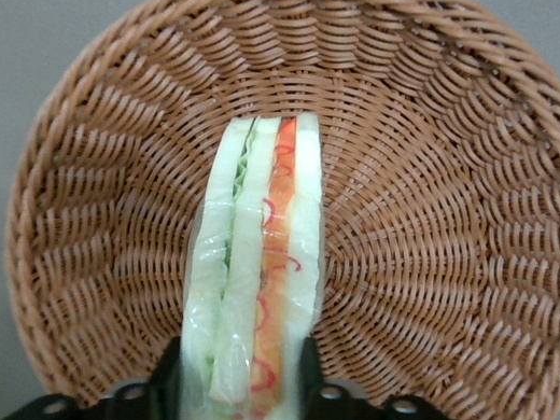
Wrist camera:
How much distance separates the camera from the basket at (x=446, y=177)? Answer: Looks like 0.234 meters.
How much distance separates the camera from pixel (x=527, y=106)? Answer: Looks like 0.188 meters.
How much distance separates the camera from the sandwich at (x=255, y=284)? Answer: Looks like 0.153 meters.
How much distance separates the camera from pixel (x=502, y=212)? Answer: Looks like 0.227 meters.
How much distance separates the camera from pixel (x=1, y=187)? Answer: Looks like 0.257 meters.
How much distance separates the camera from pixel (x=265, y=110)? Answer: Looks like 0.233 meters.
